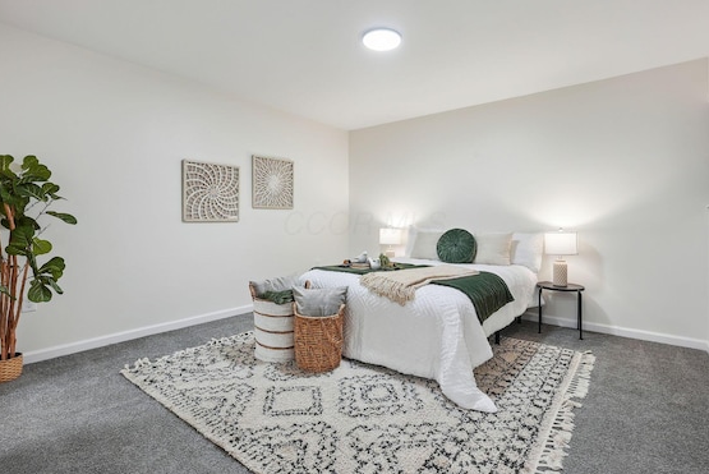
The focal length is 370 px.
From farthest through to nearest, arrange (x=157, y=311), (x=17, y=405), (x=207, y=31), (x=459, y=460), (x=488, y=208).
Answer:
(x=488, y=208) → (x=157, y=311) → (x=207, y=31) → (x=17, y=405) → (x=459, y=460)

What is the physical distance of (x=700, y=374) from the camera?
2567mm

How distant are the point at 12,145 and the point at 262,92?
7.12ft

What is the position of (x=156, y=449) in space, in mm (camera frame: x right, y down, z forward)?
(-937, 1003, 1832)

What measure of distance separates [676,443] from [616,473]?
47cm

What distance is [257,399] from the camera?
2.25 metres

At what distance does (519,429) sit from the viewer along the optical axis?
190cm

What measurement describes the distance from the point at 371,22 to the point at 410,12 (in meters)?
0.29

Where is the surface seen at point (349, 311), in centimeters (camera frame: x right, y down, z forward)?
(-3, 55, 283)

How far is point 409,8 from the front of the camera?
238 centimetres

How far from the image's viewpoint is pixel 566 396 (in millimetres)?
2260

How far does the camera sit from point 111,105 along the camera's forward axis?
324 centimetres

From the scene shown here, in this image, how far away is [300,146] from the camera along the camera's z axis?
16.2 ft

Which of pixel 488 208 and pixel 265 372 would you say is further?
pixel 488 208

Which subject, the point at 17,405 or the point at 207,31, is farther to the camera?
the point at 207,31

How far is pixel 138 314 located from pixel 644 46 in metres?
4.87

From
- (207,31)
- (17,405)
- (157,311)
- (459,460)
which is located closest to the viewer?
(459,460)

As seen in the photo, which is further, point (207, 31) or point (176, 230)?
point (176, 230)

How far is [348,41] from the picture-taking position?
2.84 metres

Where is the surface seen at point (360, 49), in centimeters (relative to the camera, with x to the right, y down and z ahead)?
(5, -153, 296)

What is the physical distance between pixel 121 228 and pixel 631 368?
4268 mm

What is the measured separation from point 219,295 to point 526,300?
3164 millimetres

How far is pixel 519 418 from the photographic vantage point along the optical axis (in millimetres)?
2006
